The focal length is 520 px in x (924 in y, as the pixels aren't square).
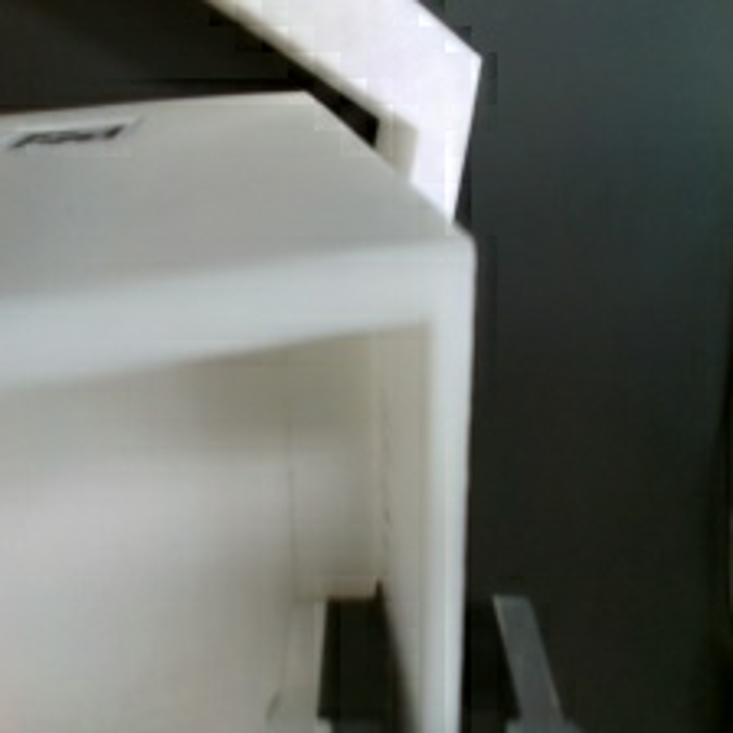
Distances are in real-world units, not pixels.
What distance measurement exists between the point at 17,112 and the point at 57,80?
1.2cm

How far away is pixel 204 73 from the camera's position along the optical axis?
0.547 ft

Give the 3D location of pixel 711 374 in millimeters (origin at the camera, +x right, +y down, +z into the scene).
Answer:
(206, 5, 314)

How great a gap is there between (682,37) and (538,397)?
0.123 meters

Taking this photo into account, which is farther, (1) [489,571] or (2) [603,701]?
(2) [603,701]

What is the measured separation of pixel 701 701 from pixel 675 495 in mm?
121

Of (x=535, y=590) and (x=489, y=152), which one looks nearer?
(x=489, y=152)

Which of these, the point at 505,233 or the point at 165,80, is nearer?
the point at 165,80

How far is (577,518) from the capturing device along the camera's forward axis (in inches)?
11.17

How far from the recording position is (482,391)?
0.240 m

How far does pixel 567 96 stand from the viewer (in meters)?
0.232

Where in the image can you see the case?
(230,361)

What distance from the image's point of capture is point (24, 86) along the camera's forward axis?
5.80 inches

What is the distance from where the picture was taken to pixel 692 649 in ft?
1.171

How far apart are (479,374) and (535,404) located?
3.7 cm

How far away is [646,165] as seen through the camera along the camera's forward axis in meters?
0.260

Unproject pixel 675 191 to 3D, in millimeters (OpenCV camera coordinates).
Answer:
(160, -50, 273)

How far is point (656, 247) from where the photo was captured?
0.897ft
